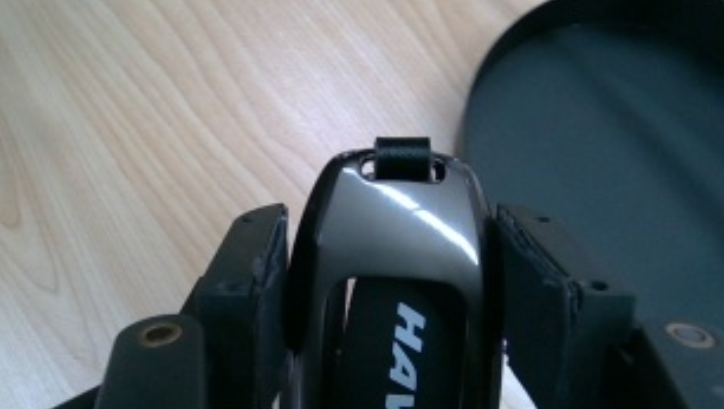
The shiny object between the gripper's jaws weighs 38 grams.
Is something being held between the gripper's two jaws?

Yes, a shiny, dark object is between the jaws.

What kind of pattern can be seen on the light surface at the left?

Wood grain

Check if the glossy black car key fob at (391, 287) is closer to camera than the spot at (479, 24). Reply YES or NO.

YES

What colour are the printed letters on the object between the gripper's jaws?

White

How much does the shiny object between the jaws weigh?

It weighs 38 grams.

